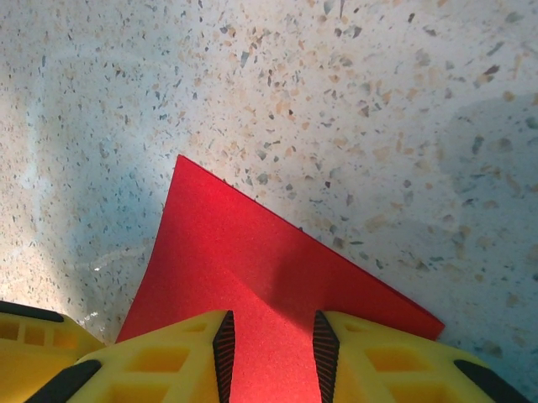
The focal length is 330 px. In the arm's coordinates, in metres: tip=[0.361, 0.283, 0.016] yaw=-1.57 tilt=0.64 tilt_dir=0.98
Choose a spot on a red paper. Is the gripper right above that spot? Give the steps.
Red paper: at (227, 253)
Where the gripper would land: (287, 316)
Offset right in the picture ≈ -0.023 m
Offset up in the picture ≈ 0.017 m
Picture right, in the arm's axes = (cos(yaw), sin(yaw)) = (cos(-1.57), sin(-1.57)) = (0.001, -1.000)
Picture up, in the arm's axes = (-sin(yaw), cos(yaw)) = (1.000, 0.001)
Move = offset right × picture right + offset up × picture up = -0.023 × (0.001, -1.000) + 0.017 × (1.000, 0.001) = (0.017, 0.023) m
Target = tip + move = (0.361, 0.283) + (0.017, 0.023) = (0.378, 0.306) m
Distance to move = √(0.017² + 0.023²) = 0.029 m
Lined up (within 0.02 m)? 0.029 ≥ 0.02, so no
